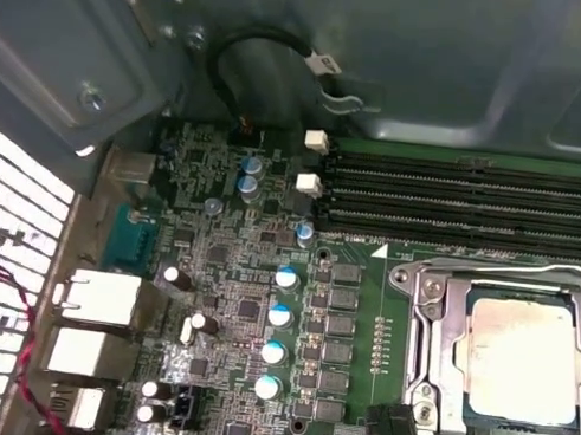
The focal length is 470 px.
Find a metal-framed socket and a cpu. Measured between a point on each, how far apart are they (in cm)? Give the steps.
Metal-framed socket: at (439, 361), depth ≈ 17.6 cm
Cpu: at (518, 354), depth ≈ 17.5 cm
Gap across the image ≈ 3.0 cm
Depth gap = 17.6 - 17.5 = 0.1 cm
Total distance = √(gap across the image² + depth gap²) = √(3.0² + 0.1²) = 3.0 cm
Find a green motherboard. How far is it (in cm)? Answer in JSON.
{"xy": [244, 306], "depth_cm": 18.7}
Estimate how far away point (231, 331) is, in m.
0.18
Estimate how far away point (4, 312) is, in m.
0.14
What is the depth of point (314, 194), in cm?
18.9
